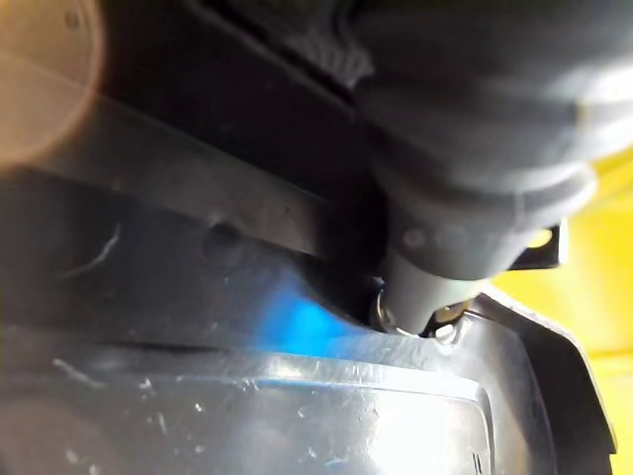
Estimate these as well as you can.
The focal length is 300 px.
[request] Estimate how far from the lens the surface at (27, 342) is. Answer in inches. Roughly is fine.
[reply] 3
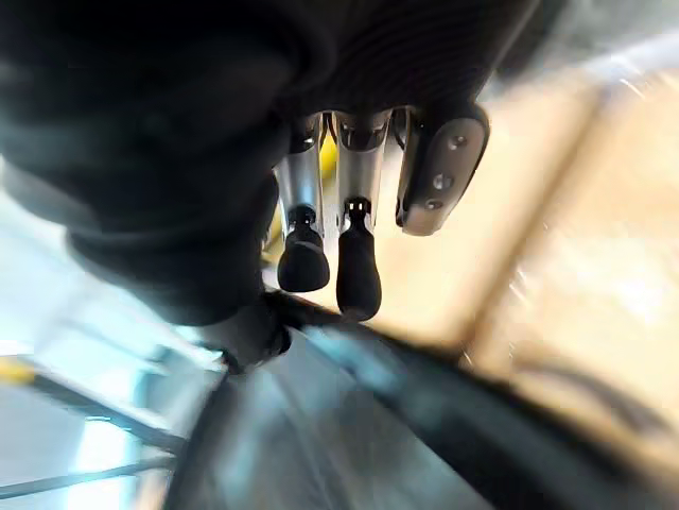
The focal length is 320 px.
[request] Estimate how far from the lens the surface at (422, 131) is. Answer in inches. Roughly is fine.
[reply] 3
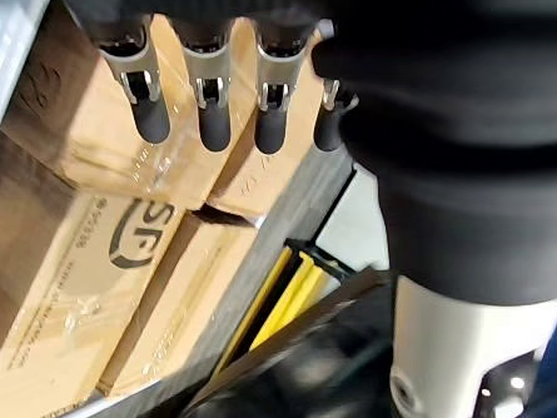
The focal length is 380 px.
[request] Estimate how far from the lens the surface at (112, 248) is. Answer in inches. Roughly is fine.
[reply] 12
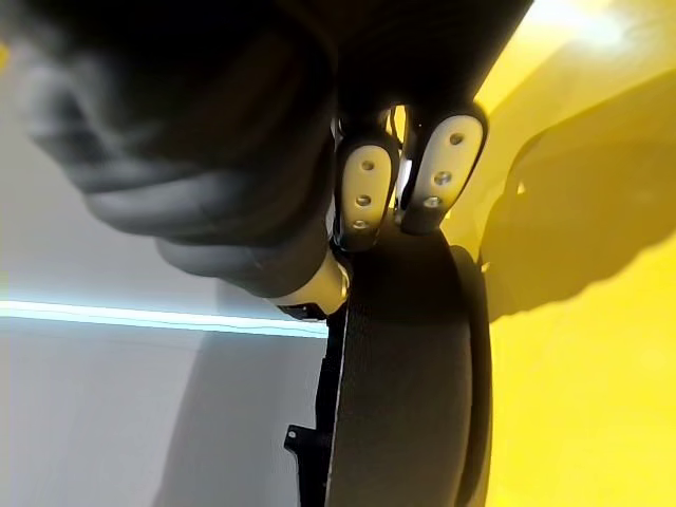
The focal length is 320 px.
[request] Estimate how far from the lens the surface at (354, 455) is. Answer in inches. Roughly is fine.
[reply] 5
